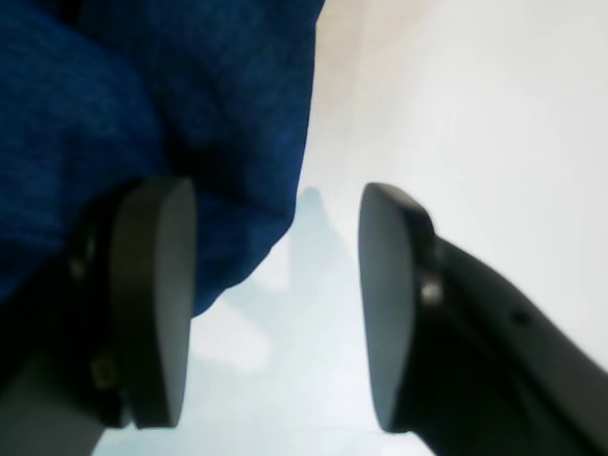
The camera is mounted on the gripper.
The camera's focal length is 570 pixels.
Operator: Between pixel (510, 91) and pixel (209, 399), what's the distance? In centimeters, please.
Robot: I'd say 12.2 cm.
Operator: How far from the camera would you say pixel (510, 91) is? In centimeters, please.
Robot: The camera is 15.4 cm from pixel (510, 91).
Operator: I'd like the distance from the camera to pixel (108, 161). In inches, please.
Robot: It's 4.8 in away.
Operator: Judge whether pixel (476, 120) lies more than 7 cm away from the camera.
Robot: Yes.
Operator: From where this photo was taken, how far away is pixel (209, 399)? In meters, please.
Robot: 0.172 m.
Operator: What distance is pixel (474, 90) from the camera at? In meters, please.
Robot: 0.153 m from the camera.
